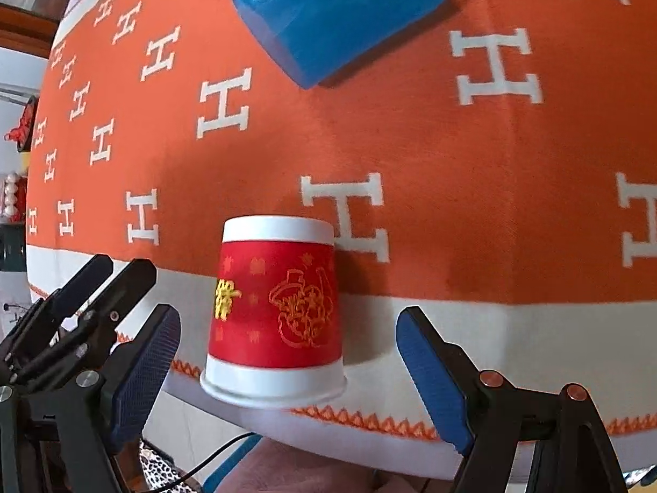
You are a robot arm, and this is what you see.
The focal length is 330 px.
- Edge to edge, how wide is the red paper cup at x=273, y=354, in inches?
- Looks like 2.3 in.
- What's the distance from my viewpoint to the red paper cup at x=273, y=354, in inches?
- It's about 5.1 in away.
